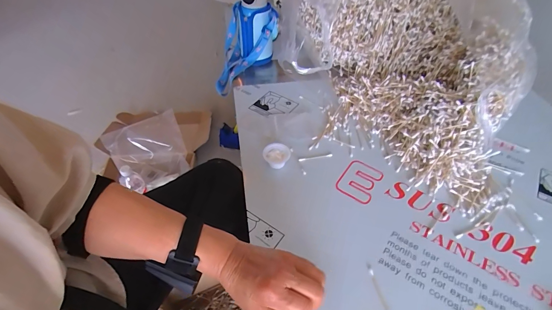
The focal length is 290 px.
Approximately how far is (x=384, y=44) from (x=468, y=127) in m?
0.312

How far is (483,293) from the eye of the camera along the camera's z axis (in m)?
0.427

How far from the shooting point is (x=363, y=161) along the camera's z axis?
1.958 ft

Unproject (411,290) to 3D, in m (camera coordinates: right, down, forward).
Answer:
(0.204, 0.204, 0.432)

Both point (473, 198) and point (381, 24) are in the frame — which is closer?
point (473, 198)

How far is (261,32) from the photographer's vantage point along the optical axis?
759mm

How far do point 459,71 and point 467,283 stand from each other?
41.7 cm

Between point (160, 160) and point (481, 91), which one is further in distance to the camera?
point (160, 160)

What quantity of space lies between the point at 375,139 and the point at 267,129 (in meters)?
0.241

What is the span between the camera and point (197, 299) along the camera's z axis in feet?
2.685

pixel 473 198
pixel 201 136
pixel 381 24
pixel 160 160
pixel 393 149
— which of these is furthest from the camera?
pixel 201 136

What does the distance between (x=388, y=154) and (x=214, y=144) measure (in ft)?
2.411

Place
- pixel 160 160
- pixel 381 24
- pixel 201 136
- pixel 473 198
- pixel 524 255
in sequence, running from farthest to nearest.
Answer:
pixel 201 136 → pixel 160 160 → pixel 381 24 → pixel 473 198 → pixel 524 255

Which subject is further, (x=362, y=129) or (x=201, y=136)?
(x=201, y=136)

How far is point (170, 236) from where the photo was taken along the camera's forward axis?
0.328 metres

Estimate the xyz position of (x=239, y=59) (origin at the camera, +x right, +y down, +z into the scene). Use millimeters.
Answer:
(-107, -280, 841)

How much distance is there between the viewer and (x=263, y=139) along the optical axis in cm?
62.4

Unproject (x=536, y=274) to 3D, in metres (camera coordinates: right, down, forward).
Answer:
(0.406, 0.187, 0.446)

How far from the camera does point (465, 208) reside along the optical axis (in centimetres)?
51.6

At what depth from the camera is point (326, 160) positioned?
596 mm

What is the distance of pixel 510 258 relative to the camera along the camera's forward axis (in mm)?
461

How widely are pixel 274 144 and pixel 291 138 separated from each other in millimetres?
65

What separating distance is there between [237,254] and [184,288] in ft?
0.289
